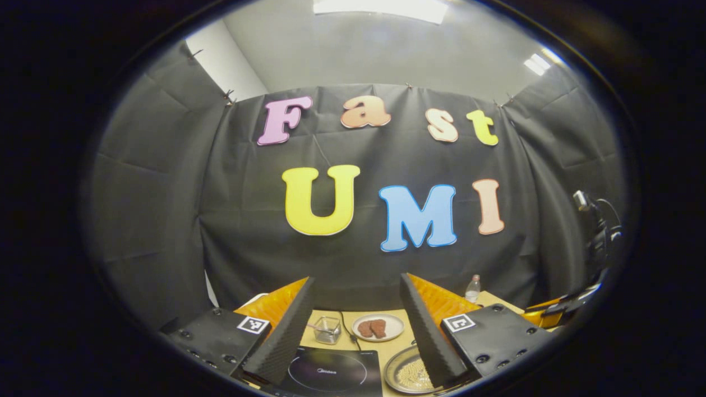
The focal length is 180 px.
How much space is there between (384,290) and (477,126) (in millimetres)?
1285

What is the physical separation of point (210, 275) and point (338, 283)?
31.98 inches

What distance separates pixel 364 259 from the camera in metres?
0.781

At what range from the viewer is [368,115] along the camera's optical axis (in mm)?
919

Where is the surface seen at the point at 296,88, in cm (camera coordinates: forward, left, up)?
(98.3, 39.4, 86.6)

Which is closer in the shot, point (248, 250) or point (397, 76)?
point (248, 250)

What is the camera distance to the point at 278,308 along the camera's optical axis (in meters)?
0.088

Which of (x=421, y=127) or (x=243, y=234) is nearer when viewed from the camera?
(x=243, y=234)

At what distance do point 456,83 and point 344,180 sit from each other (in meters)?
2.840

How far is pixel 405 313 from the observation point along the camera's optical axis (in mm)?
673

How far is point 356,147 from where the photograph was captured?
2.914 feet

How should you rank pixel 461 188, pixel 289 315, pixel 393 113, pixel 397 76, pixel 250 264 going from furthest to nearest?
pixel 397 76
pixel 393 113
pixel 461 188
pixel 250 264
pixel 289 315

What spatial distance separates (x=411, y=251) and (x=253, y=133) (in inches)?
45.55

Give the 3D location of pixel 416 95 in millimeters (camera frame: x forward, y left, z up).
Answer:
(971, -432, 797)

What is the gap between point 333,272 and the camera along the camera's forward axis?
768mm

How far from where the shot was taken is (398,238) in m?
0.799

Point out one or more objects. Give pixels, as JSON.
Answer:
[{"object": "pot", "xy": [405, 372]}, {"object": "cooktop", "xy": [332, 374]}]

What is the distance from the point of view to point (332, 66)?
2022 millimetres
